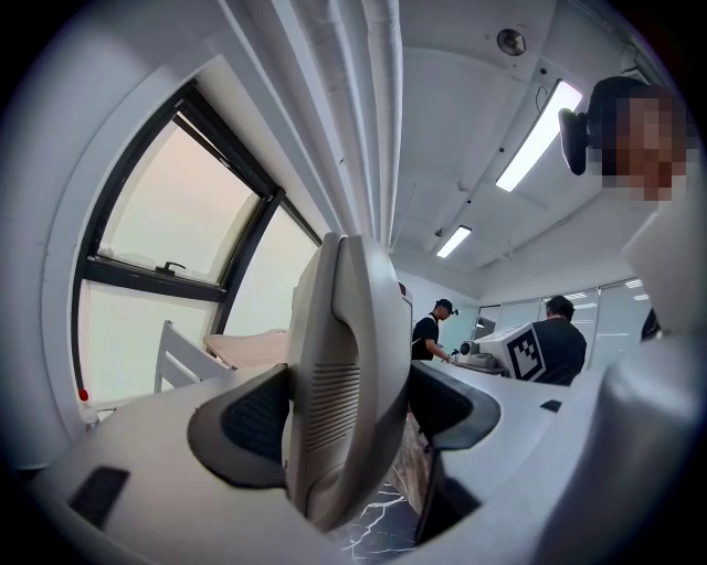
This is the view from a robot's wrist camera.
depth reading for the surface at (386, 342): 3.5 inches
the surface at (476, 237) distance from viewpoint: 120.3 inches
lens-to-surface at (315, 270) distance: 4.1 inches
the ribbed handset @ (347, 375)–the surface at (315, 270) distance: 2.8 inches
